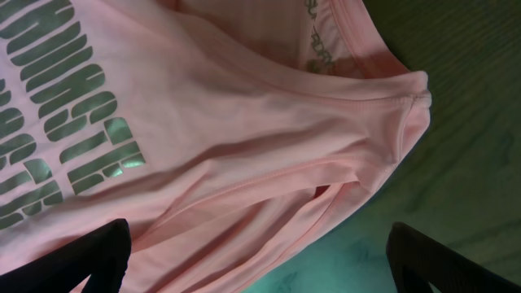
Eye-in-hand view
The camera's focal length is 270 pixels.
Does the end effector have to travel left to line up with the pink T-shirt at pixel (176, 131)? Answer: yes
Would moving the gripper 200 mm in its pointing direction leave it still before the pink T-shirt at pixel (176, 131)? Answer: no
